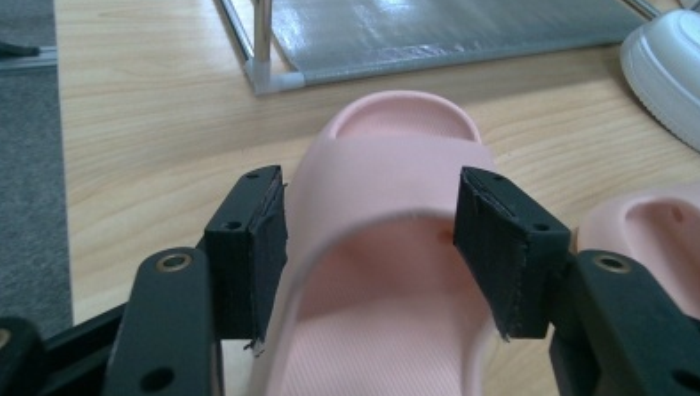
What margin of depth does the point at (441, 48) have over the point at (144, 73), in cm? 7.7
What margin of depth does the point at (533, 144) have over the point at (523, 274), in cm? 20.8
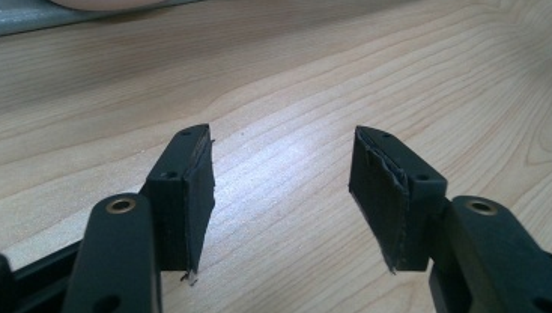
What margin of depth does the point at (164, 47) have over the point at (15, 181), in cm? 5.7
